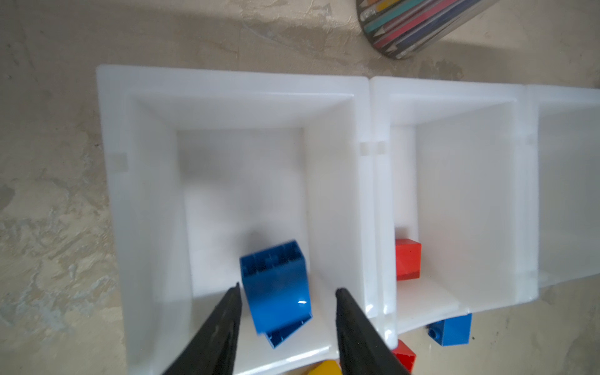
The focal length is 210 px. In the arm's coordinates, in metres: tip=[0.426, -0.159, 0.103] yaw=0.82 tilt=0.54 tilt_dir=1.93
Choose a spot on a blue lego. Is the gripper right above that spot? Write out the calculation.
Blue lego: pixel (273, 268)
Going straight down, the gripper lands at: (271, 268)
Gap right in the image ≈ 0.002 m
Gap up in the image ≈ -0.001 m
Image right, in the arm's axes = (cos(yaw), sin(yaw)) = (cos(0.82), sin(0.82)) = (0.682, 0.731)
Image up, in the arm's axes = (-sin(yaw), cos(yaw)) = (-0.731, 0.682)
Move = gap right × image right + gap up × image up = 0.002 × (0.682, 0.731) + (-0.001) × (-0.731, 0.682) = (0.002, 0.001) m
New position = tip + move = (0.426, -0.159) + (0.002, 0.001) = (0.428, -0.158) m
Length of the move = √(0.002² + 0.001²) = 0.002 m
Lined up (within 0.02 m)? 0.002 < 0.02, so yes
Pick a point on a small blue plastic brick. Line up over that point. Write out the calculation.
Small blue plastic brick: pixel (451, 331)
Going straight down, the gripper lands at: (271, 268)
Gap right in the image ≈ 0.193 m
Gap up in the image ≈ -0.092 m
Image right, in the arm's axes = (cos(yaw), sin(yaw)) = (cos(0.82), sin(0.82)) = (0.682, 0.731)
Image up, in the arm's axes = (-sin(yaw), cos(yaw)) = (-0.731, 0.682)
Move = gap right × image right + gap up × image up = 0.193 × (0.682, 0.731) + (-0.092) × (-0.731, 0.682) = (0.199, 0.078) m
New position = tip + move = (0.426, -0.159) + (0.199, 0.078) = (0.625, -0.081) m
Length of the move = √(0.199² + 0.078²) = 0.214 m
Lined up before moving (within 0.02 m)? 0.214 ≥ 0.02, so no
